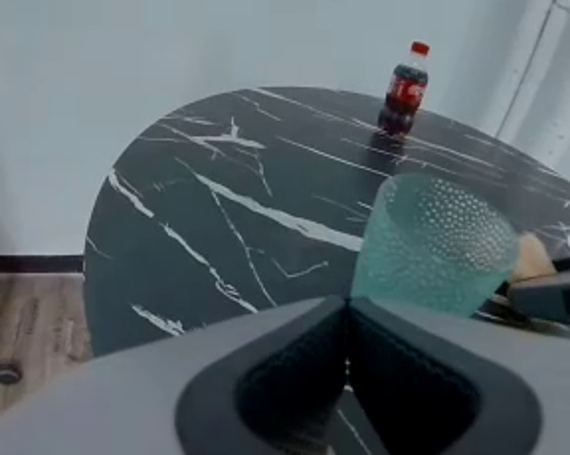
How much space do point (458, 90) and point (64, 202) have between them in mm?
1351

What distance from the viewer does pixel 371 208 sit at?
11.79 inches

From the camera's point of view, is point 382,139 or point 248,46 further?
point 248,46

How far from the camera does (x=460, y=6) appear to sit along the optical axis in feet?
2.20

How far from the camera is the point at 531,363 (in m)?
0.06

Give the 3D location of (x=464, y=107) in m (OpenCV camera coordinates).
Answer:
(0.688, -0.440, 0.949)

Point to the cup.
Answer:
(436, 244)

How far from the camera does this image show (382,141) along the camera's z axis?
1.445 ft

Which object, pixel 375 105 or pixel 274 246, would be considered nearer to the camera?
pixel 274 246

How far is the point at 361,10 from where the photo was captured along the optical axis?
636 millimetres

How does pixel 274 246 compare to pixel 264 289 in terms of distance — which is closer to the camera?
pixel 264 289

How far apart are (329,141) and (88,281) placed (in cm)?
33.2

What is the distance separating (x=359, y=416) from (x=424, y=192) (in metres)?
0.13

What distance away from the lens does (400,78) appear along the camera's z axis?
0.41m

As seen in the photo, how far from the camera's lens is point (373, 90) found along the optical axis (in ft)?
2.65

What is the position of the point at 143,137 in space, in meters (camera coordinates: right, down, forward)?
(-0.168, -0.098, 0.329)

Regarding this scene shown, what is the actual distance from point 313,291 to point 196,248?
0.09 m

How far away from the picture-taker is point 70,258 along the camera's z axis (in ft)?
3.03
